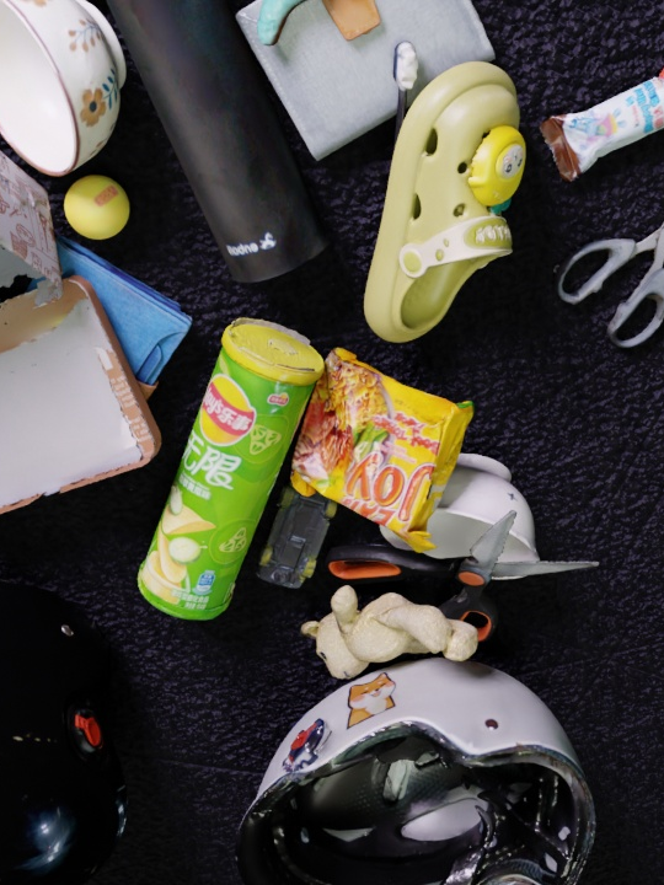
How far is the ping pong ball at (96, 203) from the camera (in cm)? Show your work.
Edges: (62, 208), (130, 208)
True span across the view ≈ 4.3 cm
Apparent span = 130 − 62 = 68 px
Focal length ≈ 1130 px
Distance from the camera = focal length × true span ÷ apparent span = 1130 × 4.3 ÷ 68 = 71.5 cm
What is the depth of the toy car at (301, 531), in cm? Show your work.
Edges: (303, 481), (266, 582)
True span across the view ≈ 8.0 cm
Apparent span = √((303 − 266)² + (582 − 481)²) = 108 px
Distance from the camera = focal length × true span ÷ apparent span = 1130 × 8.0 ÷ 108 = 83.7 cm
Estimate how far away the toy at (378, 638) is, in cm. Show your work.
Edges: (317, 654), (476, 628)
True span across the view ≈ 12.1 cm
Apparent span = √((476 − 317)² + (654 − 628)²) = 161 px
Distance from the camera = focal length × true span ÷ apparent span = 1130 × 12.1 ÷ 161 = 84.9 cm
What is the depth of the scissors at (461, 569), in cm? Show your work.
Edges: (327, 566), (597, 562)
True span across the view ≈ 19.8 cm
Apparent span = √((597 − 327)² + (566 − 562)²) = 270 px
Distance from the camera = focal length × true span ÷ apparent span = 1130 × 19.8 ÷ 270 = 82.9 cm
